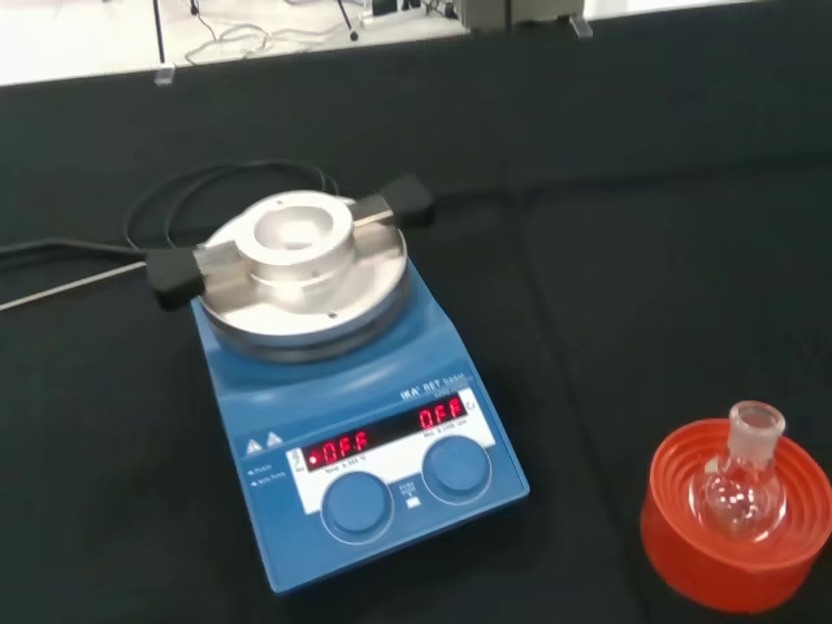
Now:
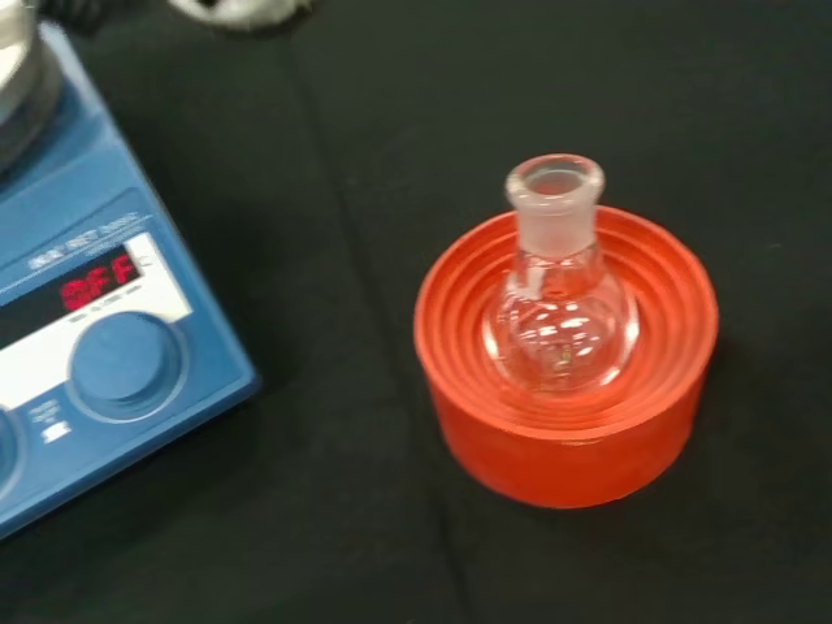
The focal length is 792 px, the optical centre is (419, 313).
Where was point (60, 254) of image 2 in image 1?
[419, 392]
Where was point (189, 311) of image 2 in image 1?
[494, 442]
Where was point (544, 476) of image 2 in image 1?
[718, 588]
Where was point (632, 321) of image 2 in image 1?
[783, 507]
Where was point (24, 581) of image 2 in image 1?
[376, 591]
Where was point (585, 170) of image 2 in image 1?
[776, 418]
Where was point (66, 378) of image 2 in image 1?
[420, 471]
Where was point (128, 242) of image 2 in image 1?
[459, 392]
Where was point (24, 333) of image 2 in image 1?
[396, 437]
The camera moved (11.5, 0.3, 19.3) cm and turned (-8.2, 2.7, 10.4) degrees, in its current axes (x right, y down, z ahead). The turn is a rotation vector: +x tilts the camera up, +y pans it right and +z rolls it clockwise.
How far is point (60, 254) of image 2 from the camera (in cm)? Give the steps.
Same point in image 1: (419, 392)
Lens distortion: small
With the camera's turn undone = (419, 392) rotated by (8.2, -2.7, -10.4) degrees = (386, 281)
Parallax in x = 386 − 60 = 326 px
Pixels from centre = 386 − 419 = -33 px
Depth = (focal length × move right − pixels from centre × move ahead) ÷ parallax = (792 × 11.5 − (-33) × 19.3) ÷ 326 = (9108 − (-636.9)) ÷ 326 = 9744.9 ÷ 326 = 29.9 cm
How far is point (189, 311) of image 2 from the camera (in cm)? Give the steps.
Same point in image 1: (494, 442)
Lens distortion: small
With the camera's turn undone = (494, 442) rotated by (8.2, -2.7, -10.4) degrees = (467, 316)
Parallax in x = 467 − 189 = 278 px
Pixels from centre = 467 − 419 = 48 px
Depth = (focal length × move right − pixels from centre × move ahead) ÷ parallax = (792 × 11.5 − 48 × 19.3) ÷ 278 = (9108 − 926.4) ÷ 278 = 8181.6 ÷ 278 = 29.4 cm
